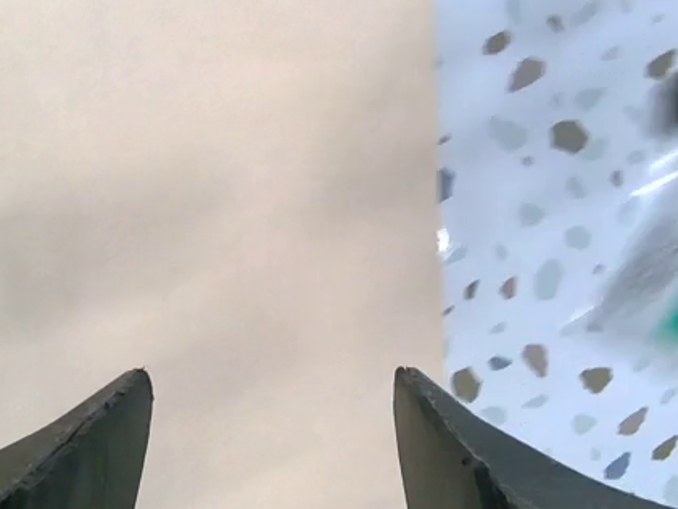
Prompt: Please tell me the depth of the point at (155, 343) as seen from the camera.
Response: The depth is 25.5 centimetres.

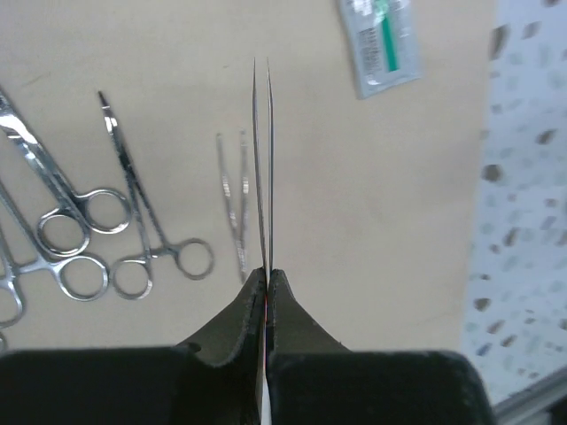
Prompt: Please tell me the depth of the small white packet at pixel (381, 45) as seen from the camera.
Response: The depth is 22.0 centimetres.

